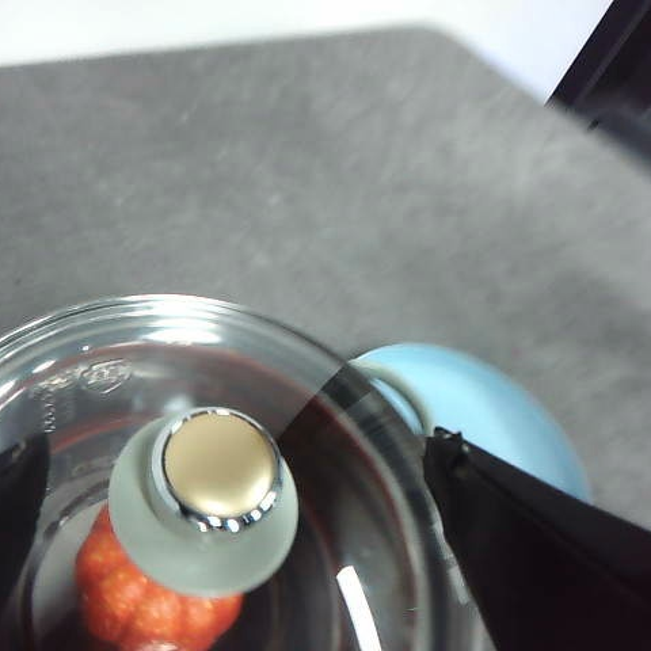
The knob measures 4.0 cm across.
